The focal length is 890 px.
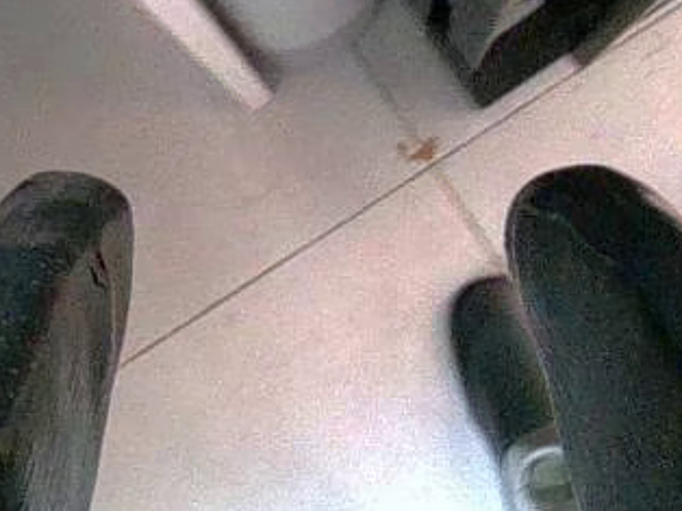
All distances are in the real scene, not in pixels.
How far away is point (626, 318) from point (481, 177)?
56.2cm

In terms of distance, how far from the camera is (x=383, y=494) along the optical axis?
2.089 feet

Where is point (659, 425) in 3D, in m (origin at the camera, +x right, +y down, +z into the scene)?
(0.025, 0.013, 0.074)

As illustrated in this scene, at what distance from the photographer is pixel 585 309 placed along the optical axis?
89mm

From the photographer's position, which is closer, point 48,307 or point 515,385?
point 48,307

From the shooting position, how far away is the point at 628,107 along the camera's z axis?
0.63 meters

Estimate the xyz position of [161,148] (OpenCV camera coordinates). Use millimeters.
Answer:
(-134, -80, 648)

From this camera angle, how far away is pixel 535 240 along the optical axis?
100mm

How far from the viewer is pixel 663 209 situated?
8.9 cm

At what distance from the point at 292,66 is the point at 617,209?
538 millimetres

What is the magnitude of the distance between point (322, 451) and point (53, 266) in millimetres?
583

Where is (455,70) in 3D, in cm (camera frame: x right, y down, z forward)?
(7.9, -13.1, 62.1)

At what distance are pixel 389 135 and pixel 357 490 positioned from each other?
0.820ft

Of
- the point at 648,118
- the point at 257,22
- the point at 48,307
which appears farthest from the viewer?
the point at 648,118

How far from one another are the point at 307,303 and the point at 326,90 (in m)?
0.15

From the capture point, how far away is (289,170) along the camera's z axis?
2.106 feet

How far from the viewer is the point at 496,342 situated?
1.945ft

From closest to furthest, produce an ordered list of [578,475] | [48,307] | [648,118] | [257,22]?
[48,307] < [578,475] < [257,22] < [648,118]

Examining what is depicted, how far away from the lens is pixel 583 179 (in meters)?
0.10

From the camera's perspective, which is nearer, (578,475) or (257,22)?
(578,475)

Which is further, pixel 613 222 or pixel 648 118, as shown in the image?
pixel 648 118

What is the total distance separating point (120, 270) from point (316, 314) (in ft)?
1.78

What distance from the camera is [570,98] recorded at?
2.059 ft
